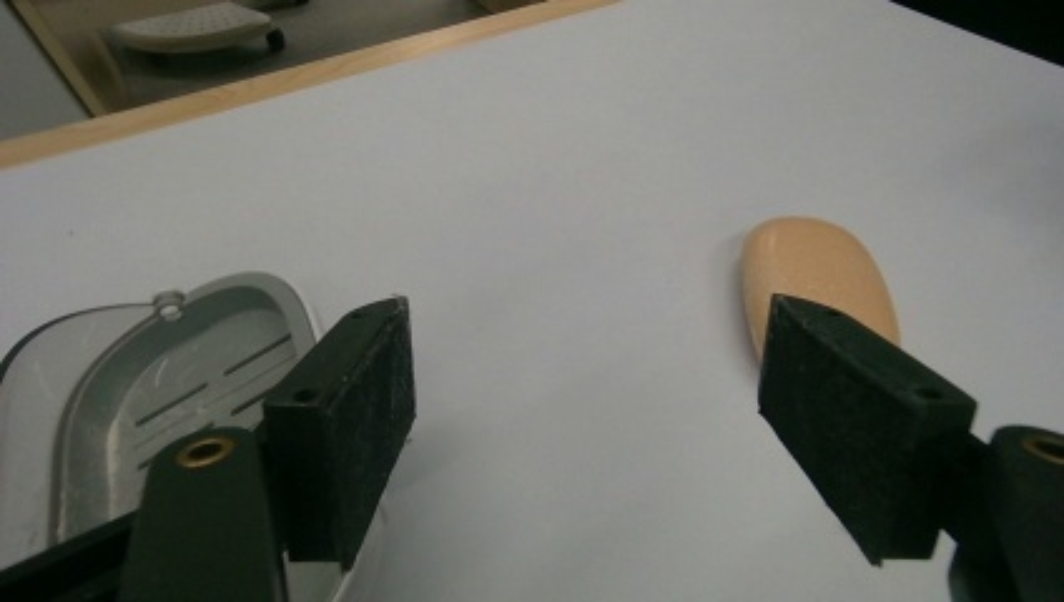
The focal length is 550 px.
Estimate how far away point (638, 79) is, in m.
0.366
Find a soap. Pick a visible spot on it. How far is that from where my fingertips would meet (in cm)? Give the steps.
Where the fingertips would meet: pixel (578, 337), depth ≈ 11.4 cm
Soap: pixel (806, 259), depth ≈ 22.7 cm
Ahead = object depth - fingertip depth = 22.7 - 11.4 = 11.3 cm
Right of the fingertips ≈ 10.5 cm
Down from the fingertips ≈ -2.5 cm
Total distance = √(ahead² + right² + down²) = √(11.3² + 10.5² + (-2.5)²) = 15.6 cm
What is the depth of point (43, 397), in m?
0.159
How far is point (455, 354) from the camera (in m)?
0.225
